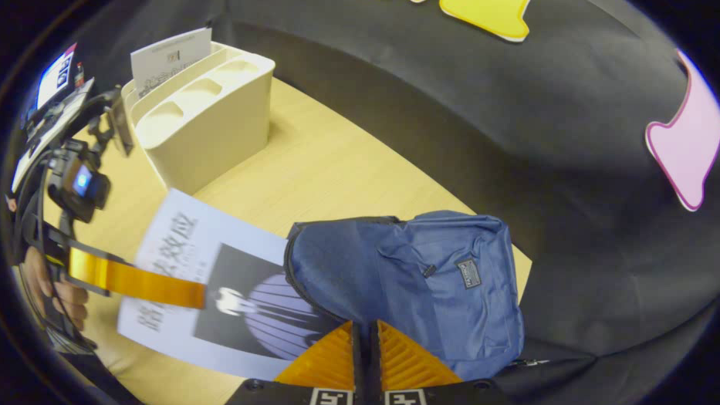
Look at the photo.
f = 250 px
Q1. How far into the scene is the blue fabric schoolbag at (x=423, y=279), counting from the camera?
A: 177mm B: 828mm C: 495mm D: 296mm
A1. D: 296mm

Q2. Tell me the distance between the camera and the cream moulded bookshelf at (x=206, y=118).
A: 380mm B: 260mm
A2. B: 260mm

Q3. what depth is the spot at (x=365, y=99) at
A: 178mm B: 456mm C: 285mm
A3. B: 456mm

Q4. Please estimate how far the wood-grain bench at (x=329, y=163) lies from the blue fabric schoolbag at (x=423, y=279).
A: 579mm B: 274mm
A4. B: 274mm

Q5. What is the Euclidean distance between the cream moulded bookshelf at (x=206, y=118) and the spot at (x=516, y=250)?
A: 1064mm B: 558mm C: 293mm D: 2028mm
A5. B: 558mm

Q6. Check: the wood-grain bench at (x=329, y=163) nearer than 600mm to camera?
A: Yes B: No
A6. A: Yes

